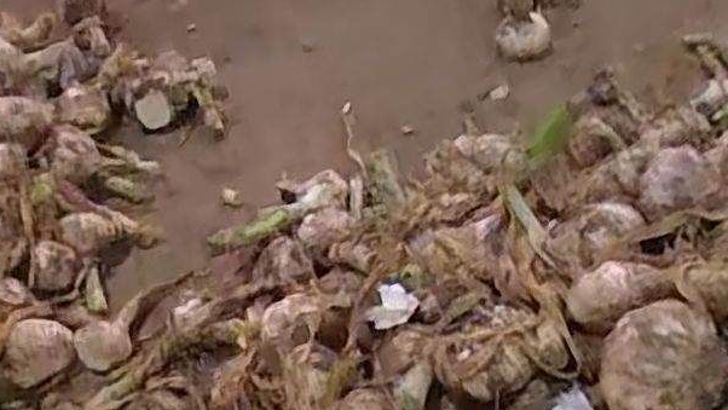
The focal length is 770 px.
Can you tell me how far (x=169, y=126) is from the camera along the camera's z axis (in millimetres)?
809

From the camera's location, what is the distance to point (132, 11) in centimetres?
108.1

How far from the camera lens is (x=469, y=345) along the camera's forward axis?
37.2 centimetres

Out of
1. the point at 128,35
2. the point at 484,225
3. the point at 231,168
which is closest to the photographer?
the point at 484,225

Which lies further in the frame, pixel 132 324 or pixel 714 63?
pixel 714 63

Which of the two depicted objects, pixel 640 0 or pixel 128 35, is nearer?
pixel 128 35

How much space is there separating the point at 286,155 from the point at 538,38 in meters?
0.305

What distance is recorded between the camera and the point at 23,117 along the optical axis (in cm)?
71.2

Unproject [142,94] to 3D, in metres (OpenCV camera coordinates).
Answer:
(-0.228, -0.113, 0.787)

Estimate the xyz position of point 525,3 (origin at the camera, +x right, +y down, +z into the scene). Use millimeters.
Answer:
(173, -218, 852)

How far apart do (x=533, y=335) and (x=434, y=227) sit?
7.1 cm

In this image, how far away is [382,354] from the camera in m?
0.427

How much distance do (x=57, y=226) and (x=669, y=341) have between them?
19.39 inches

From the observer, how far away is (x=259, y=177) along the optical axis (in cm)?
77.5

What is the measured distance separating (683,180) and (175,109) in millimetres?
536

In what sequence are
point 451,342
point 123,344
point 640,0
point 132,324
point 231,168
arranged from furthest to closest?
point 640,0
point 231,168
point 132,324
point 123,344
point 451,342

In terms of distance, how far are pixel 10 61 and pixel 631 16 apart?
108.8 cm

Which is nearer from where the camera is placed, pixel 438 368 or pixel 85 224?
pixel 438 368

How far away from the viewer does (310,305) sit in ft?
1.568

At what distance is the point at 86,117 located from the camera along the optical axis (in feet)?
2.488

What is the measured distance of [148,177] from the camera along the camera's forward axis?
0.748m

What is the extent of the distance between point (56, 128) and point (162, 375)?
298 mm

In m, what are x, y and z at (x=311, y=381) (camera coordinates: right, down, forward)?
(-0.029, 0.097, 0.422)
